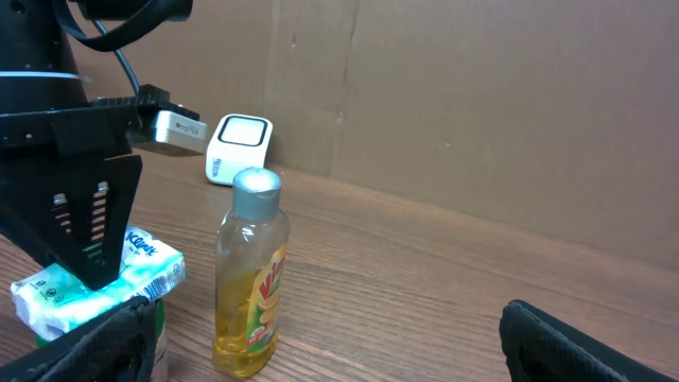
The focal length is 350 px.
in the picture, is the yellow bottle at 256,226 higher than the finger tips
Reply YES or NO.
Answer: YES
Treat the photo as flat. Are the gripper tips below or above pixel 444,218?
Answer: below
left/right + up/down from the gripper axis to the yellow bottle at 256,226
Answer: 5.2 cm to the left, then 4.3 cm down
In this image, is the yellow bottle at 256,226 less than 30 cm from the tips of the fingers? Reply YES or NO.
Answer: YES
